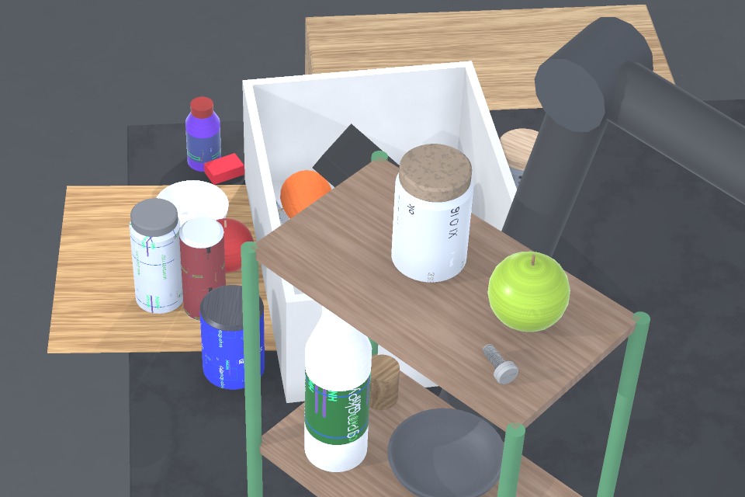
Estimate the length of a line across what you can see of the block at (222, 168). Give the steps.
Real span ≈ 5.0 cm
Edge pixels: (207, 174), (241, 163)
Span in the image = √((241 − 207)² + (174 − 163)²) = 36 px
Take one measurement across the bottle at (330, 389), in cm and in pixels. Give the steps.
Real span ≈ 5.9 cm
Edge pixels: (305, 389), (369, 389)
Span in the image = 369 − 305 = 64 px
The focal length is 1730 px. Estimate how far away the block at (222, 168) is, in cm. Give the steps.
Depth = focal length × real span ÷ span in the image = 1730 × 5.0 ÷ 36 = 240.3 cm
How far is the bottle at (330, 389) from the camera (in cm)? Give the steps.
Depth = focal length × real span ÷ span in the image = 1730 × 5.9 ÷ 64 = 159.5 cm
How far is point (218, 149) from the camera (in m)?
2.321
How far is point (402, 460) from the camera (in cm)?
162.8
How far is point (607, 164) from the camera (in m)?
2.371
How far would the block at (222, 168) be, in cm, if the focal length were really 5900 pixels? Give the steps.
Depth = focal length × real span ÷ span in the image = 5900 × 5.0 ÷ 36 = 819.4 cm
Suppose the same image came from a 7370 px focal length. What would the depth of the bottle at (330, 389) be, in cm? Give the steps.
Depth = focal length × real span ÷ span in the image = 7370 × 5.9 ÷ 64 = 679.4 cm
